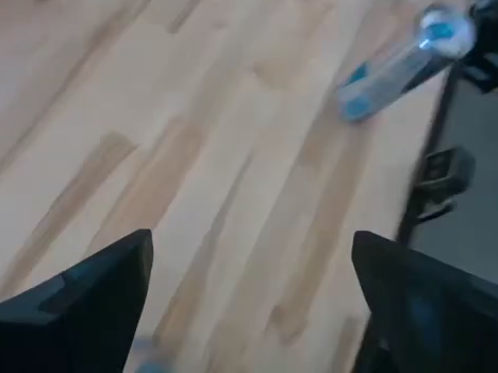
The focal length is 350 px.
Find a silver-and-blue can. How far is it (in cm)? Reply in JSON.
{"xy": [433, 44], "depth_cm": 28.1}
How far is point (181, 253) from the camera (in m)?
0.32
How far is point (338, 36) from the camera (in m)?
0.43
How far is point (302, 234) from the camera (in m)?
0.35
